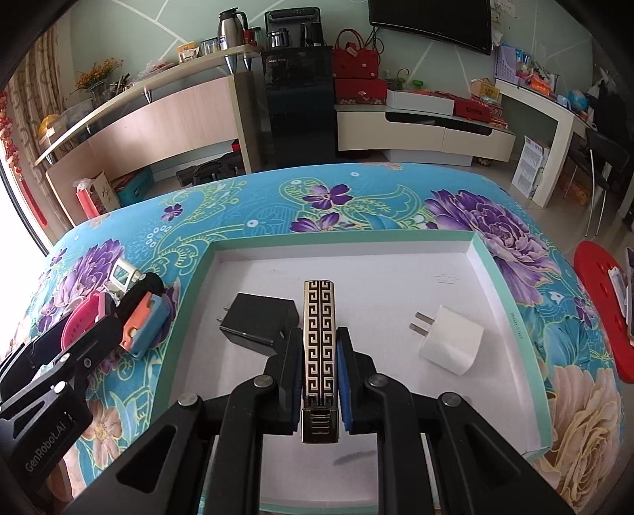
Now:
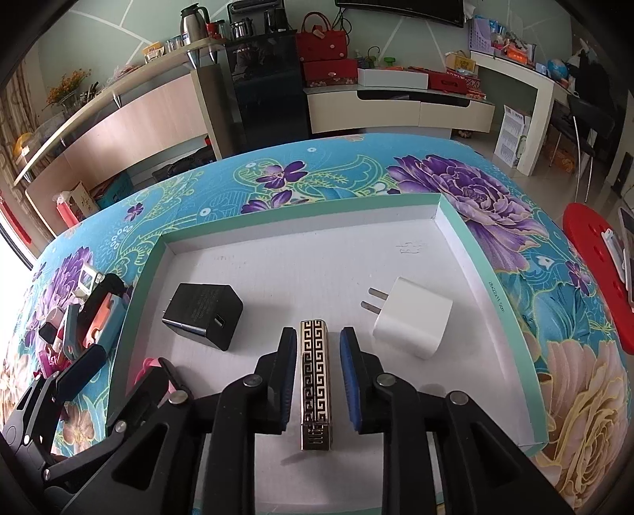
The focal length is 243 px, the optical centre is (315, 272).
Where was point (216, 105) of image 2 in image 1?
[248, 112]
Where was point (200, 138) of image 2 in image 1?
[227, 143]
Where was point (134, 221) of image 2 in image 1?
[172, 221]
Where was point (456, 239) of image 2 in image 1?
[485, 273]
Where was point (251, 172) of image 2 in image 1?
[297, 190]
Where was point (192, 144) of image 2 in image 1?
[219, 147]
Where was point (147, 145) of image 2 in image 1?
[174, 143]
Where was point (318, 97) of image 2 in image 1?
[348, 115]
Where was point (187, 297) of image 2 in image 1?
[247, 307]
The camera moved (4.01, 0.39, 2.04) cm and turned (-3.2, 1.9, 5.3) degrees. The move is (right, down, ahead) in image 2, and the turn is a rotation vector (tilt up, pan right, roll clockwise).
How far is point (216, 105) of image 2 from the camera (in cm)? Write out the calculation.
In image 1: (248, 112)
Lens distortion: too large to triangulate
Estimated depth ≈ 82.6 cm
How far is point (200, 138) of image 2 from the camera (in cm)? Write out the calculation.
In image 1: (227, 143)
Lens distortion: too large to triangulate
Estimated depth ≈ 124.3 cm
